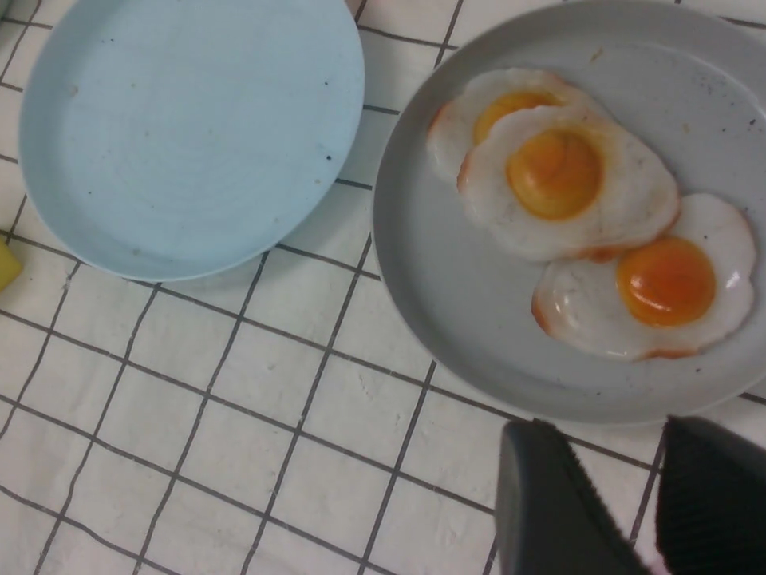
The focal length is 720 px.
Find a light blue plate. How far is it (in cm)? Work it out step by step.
Pixel: (195, 94)
Endpoints: (20, 140), (352, 140)
Apparent size = 352 - 20 = 332 px
True size ~ 18.1 cm
Distance = focal length * true size / apparent size = 720 * 18.1 / 332 = 39.3 cm
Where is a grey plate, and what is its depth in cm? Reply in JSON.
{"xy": [692, 85], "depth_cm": 31.9}
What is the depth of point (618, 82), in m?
0.33
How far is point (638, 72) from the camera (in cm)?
32.7
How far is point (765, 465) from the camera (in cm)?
10.3
